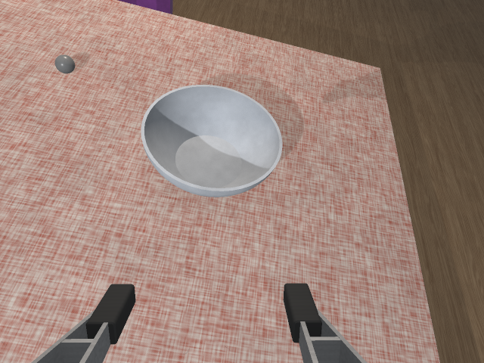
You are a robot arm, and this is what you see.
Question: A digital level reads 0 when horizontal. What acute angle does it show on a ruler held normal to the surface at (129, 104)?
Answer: approximately 90 degrees

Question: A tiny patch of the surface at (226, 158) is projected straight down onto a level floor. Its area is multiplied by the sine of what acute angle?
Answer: approximately 90 degrees

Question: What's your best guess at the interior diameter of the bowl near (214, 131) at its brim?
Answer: approximately 0.178 m

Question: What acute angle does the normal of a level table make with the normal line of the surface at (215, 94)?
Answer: approximately 76 degrees

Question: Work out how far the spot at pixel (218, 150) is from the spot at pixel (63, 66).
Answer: approximately 0.277 m

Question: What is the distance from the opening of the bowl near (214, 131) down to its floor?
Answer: approximately 0.061 m

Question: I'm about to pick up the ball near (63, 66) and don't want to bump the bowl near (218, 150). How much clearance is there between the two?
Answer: approximately 0.183 m

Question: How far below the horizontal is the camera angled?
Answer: approximately 53 degrees

